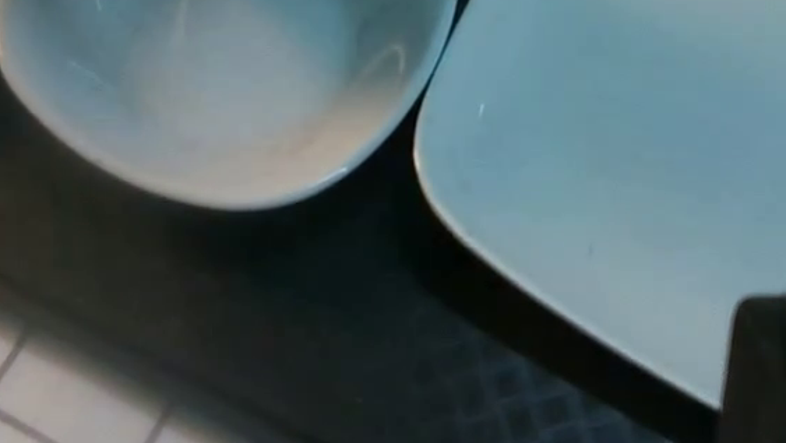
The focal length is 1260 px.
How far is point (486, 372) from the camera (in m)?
0.35
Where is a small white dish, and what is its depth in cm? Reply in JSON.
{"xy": [217, 60], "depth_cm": 40.0}
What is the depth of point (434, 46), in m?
0.38
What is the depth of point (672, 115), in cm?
38.9
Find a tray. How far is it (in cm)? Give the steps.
Position in the image: (310, 316)
Edge pixels: (182, 400), (411, 121)
Size in the image = sqrt((411 - 182)**2 + (400 - 121)**2) = 361 px
Real size ~ 10.5 cm
Depth = focal length * real size / size in the image = 1260 * 10.5 / 361 = 36.6 cm
